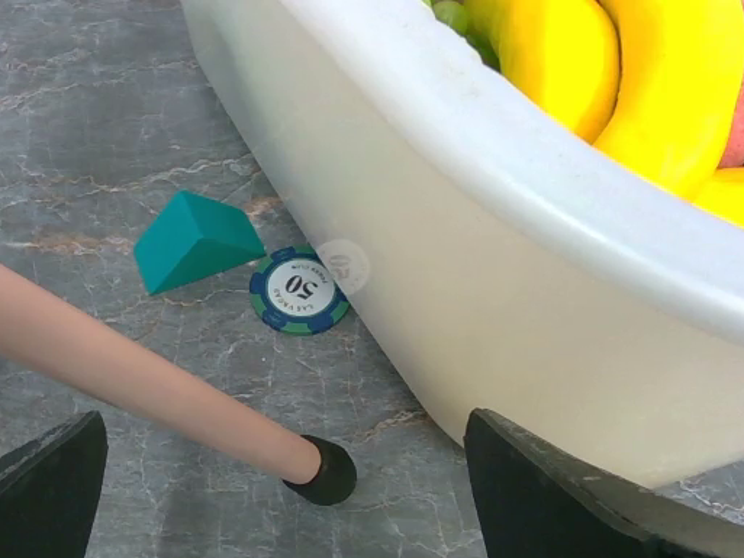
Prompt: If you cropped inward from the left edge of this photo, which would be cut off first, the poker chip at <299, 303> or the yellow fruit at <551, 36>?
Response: the poker chip

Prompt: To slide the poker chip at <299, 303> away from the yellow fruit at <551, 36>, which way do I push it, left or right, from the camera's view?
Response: left

